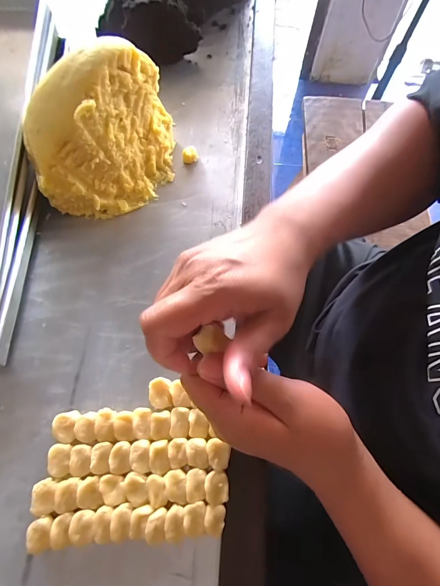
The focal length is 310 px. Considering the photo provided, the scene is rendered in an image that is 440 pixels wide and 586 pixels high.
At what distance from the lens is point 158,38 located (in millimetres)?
482

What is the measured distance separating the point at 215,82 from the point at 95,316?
41.7 centimetres

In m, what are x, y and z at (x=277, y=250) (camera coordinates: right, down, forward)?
(0.040, -0.030, 0.214)

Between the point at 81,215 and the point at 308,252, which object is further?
the point at 81,215

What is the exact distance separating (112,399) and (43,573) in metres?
0.13

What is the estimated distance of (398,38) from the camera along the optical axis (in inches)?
62.35

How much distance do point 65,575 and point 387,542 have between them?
24.1 cm

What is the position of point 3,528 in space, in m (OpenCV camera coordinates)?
(-0.177, 0.194, 0.252)

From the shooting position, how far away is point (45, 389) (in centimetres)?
30.1

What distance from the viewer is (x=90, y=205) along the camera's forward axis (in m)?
0.38

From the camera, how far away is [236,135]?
0.44 m

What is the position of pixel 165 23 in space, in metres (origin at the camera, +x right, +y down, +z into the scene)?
(-0.083, -0.409, 0.466)

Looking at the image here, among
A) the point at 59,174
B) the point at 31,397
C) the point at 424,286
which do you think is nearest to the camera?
the point at 424,286

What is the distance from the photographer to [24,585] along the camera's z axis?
0.778 feet

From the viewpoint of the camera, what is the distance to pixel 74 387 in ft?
0.99

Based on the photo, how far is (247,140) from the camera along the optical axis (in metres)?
0.43

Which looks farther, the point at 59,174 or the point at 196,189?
the point at 196,189

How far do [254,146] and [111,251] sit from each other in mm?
242

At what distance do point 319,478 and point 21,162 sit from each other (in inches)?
16.73

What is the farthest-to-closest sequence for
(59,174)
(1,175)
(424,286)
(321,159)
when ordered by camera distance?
(321,159), (1,175), (59,174), (424,286)

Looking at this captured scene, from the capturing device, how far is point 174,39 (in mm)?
482

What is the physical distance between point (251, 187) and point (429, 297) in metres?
0.24

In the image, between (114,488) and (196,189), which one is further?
(196,189)
